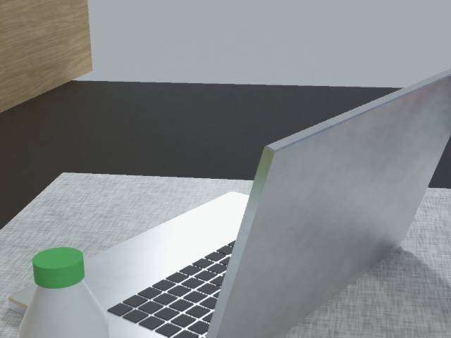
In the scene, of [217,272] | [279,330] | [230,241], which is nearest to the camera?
[279,330]

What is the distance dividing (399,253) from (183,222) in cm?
23.6

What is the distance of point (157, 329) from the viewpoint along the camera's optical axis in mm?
648

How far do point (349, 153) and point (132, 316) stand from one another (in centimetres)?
24.0

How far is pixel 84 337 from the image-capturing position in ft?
1.513

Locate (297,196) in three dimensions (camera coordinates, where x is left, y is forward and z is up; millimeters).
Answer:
(-49, 532, -19)

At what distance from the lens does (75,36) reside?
5.227m

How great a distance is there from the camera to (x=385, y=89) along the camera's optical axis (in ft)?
15.953

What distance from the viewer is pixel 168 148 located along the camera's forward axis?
375.0 cm

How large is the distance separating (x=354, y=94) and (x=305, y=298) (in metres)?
4.174

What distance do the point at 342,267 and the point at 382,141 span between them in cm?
14.1

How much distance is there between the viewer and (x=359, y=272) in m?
0.752

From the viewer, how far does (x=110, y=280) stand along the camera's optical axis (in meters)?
0.735

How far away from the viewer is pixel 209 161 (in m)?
3.558

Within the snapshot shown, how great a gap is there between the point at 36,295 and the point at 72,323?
0.028m

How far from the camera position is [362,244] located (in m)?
0.713

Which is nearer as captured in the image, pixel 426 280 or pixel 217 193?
pixel 426 280

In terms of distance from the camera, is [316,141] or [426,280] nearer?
[316,141]

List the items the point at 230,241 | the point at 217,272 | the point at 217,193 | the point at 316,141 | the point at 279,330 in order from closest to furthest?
1. the point at 316,141
2. the point at 279,330
3. the point at 217,272
4. the point at 230,241
5. the point at 217,193

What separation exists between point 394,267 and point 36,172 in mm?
2849

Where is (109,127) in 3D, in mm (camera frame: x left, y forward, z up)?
(613, 4115, 218)

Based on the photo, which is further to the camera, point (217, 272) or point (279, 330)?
point (217, 272)

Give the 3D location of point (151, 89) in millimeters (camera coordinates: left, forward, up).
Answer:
(471, 4934, 503)
